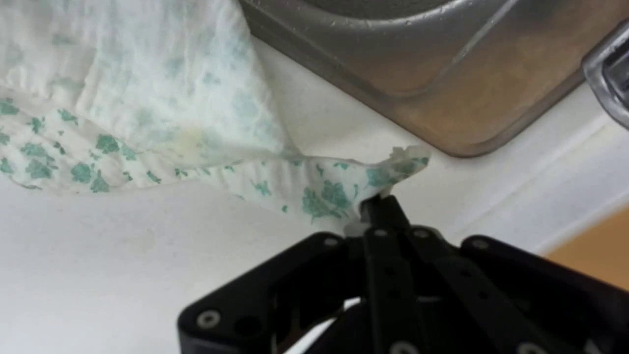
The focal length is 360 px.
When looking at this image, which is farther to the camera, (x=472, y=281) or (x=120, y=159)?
(x=120, y=159)

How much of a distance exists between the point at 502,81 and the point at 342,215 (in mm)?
175

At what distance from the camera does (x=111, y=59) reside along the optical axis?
0.674 ft

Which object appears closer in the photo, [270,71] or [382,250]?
[382,250]

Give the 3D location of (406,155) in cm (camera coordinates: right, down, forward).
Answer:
(3.9, -1.0, 15.7)

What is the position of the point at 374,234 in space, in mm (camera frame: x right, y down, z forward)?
(20, 20, 127)

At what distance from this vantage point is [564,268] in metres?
0.11

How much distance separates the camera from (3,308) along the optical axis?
0.36 m

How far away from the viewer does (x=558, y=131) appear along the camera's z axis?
0.29 metres

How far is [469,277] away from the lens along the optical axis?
0.10m

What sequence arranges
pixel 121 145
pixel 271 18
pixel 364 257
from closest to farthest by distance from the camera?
pixel 364 257
pixel 271 18
pixel 121 145

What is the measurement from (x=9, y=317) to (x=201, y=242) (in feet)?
0.77

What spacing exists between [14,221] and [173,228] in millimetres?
118

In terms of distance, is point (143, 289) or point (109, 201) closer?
point (109, 201)

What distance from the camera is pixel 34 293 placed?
34.9cm

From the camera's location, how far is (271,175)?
0.17 m

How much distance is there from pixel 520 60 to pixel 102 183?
305 mm

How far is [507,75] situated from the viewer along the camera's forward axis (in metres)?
0.26

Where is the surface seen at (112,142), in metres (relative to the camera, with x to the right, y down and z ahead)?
(-0.137, -0.024, 0.242)

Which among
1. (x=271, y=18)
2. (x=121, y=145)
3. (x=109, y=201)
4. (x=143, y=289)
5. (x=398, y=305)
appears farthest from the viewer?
(x=143, y=289)

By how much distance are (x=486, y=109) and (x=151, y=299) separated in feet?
1.20

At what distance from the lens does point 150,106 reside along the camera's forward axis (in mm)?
219

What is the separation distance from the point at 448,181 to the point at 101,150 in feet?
0.90
